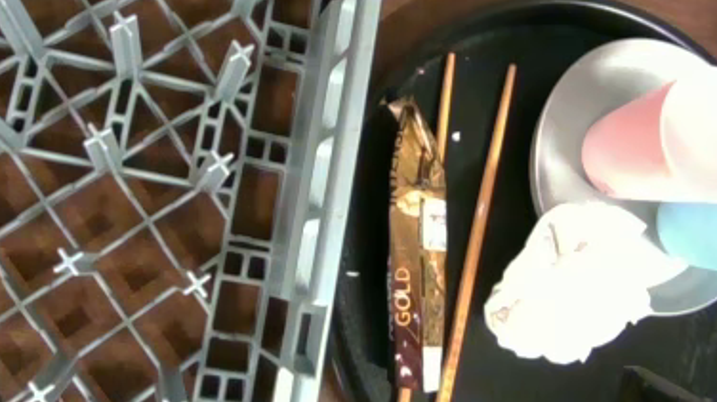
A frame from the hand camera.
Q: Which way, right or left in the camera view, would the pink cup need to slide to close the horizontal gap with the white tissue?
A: Left
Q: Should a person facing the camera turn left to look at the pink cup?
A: Yes
